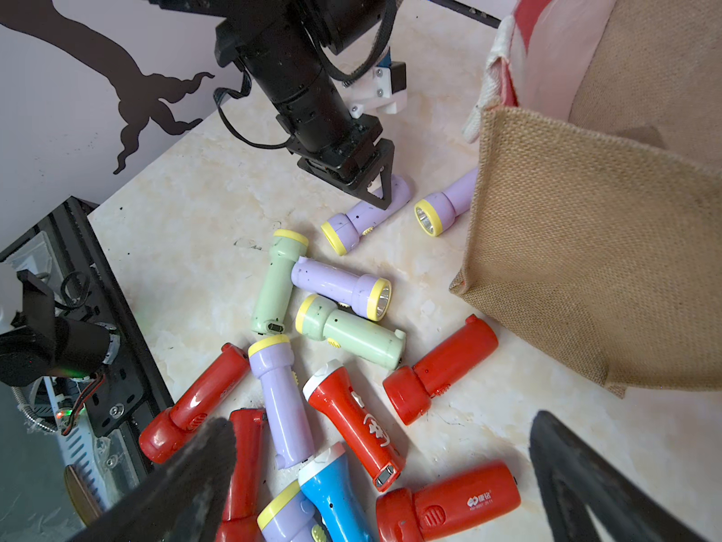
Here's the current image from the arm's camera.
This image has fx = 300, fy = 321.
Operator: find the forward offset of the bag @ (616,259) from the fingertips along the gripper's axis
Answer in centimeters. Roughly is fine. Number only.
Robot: 11
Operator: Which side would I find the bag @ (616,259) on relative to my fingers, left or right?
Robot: right
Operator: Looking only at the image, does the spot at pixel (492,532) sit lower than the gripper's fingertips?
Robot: yes
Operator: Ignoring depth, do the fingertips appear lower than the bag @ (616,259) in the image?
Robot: yes
